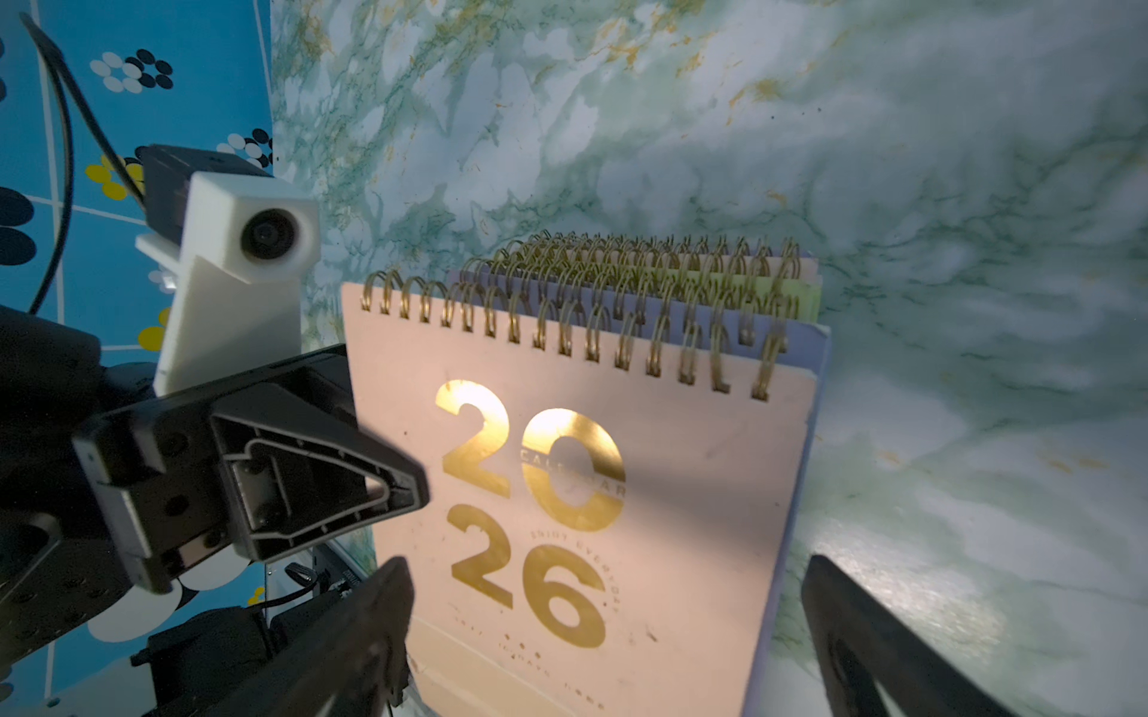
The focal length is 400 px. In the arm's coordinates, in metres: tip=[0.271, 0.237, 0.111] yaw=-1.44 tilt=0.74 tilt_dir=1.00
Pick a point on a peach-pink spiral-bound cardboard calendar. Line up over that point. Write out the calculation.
Peach-pink spiral-bound cardboard calendar: at (701, 497)
Where the gripper would land: (645, 541)
Gap right in the image ≈ 0.017 m
Gap up in the image ≈ 0.016 m
Image right, in the arm's axes = (cos(yaw), sin(yaw)) = (cos(-1.44), sin(-1.44)) = (0.130, -0.991)
Image up, in the arm's axes = (-sin(yaw), cos(yaw)) = (0.991, 0.130)
Move = gap right × image right + gap up × image up = 0.017 × (0.130, -0.991) + 0.016 × (0.991, 0.130) = (0.018, -0.015) m
Goal = tip + move = (0.271, 0.237) + (0.018, -0.015) = (0.289, 0.222) m
Distance to move = √(0.018² + (-0.015)²) = 0.023 m
Already lined up (within 0.02 m)? 0.023 ≥ 0.02, so no
